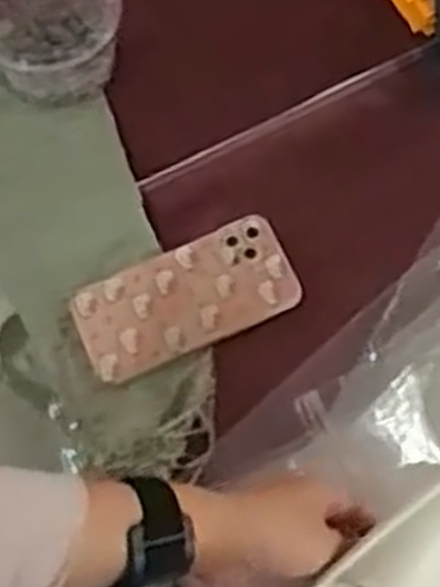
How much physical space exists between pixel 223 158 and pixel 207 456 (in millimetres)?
236

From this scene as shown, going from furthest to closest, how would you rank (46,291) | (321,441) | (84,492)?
1. (46,291)
2. (321,441)
3. (84,492)

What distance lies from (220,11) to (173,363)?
31.5 cm

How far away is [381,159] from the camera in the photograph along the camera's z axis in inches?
30.57

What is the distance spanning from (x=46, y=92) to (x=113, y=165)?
81 millimetres

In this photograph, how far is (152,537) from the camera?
0.52 m

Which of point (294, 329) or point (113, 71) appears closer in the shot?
point (294, 329)

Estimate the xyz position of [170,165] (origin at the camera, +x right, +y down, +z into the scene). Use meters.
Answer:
(-0.039, -0.101, 0.794)

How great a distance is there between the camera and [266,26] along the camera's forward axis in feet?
2.75

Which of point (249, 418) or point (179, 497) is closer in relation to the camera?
point (179, 497)

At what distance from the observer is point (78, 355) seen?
755 millimetres

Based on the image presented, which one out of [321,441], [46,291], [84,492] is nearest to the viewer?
[84,492]

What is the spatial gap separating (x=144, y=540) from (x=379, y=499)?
211 millimetres

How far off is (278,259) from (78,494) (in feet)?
0.97

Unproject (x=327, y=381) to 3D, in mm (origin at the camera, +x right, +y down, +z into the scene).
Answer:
(77, 62, 715)

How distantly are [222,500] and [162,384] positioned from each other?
179mm

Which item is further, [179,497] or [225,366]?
[225,366]

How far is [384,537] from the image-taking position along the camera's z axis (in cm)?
58.3

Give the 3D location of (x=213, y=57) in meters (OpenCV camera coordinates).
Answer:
(-0.006, -0.199, 0.834)

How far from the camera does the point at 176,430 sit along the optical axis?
0.70 meters

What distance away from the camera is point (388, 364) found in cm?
70.8

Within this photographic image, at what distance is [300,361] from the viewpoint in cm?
72.5

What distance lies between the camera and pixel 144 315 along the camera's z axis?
0.75 metres
